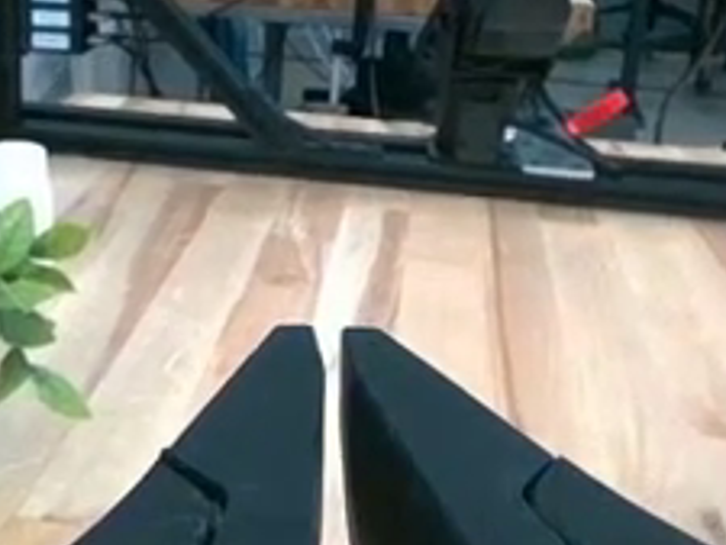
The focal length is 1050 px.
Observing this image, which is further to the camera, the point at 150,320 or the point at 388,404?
the point at 150,320

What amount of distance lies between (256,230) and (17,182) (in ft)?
0.557

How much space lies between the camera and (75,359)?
49.5cm

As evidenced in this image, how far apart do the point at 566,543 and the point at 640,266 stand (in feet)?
2.048

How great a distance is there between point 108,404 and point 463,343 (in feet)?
0.610

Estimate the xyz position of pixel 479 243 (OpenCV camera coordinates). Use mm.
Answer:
(72, -19, 680)

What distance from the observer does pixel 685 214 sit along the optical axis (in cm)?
76.1

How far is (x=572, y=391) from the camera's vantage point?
1.680ft

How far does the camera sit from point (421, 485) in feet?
0.240

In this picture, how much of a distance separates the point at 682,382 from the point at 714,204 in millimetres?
268

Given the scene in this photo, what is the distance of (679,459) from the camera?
0.467 m

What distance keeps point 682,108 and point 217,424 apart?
375.3 centimetres

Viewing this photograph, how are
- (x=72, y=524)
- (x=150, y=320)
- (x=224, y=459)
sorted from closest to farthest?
(x=224, y=459), (x=72, y=524), (x=150, y=320)

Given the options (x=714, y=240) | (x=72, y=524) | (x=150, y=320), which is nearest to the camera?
(x=72, y=524)

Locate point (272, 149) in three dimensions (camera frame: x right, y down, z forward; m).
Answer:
(-0.068, -0.091, 0.772)

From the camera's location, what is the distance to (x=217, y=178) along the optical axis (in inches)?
29.62

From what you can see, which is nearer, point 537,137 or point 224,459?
point 224,459

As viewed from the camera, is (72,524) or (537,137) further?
(537,137)

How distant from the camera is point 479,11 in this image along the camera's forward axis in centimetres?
69.9

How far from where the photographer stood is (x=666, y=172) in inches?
31.44

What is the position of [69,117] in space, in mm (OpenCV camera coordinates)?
(-234, -123, 811)

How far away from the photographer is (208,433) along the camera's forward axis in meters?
0.080
